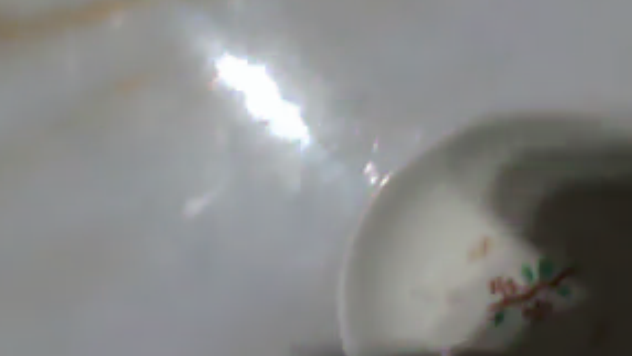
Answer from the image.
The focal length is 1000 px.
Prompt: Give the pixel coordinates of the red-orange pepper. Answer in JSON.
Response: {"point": null}

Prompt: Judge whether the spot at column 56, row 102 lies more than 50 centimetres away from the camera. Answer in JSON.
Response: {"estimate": false}

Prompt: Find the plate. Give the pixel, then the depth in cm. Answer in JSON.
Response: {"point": [544, 279], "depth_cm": 27}

